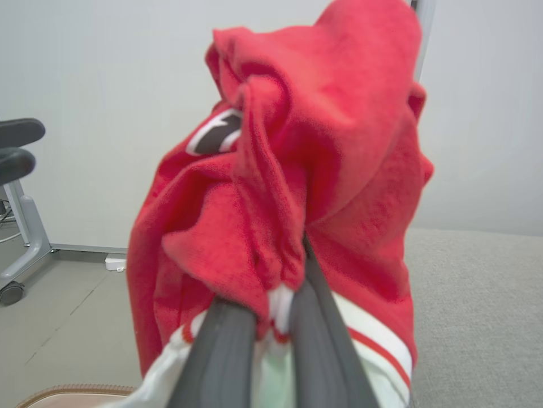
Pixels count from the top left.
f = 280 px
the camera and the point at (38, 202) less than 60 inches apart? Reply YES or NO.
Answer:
YES
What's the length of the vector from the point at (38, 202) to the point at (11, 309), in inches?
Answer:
Approx. 11.9 inches
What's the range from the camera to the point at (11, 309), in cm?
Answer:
Approx. 73.2 centimetres
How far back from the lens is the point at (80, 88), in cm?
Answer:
Approx. 65.9 centimetres
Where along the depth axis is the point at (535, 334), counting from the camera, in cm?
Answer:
Approx. 26.3 centimetres
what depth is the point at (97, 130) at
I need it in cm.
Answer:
Approx. 70.3 centimetres
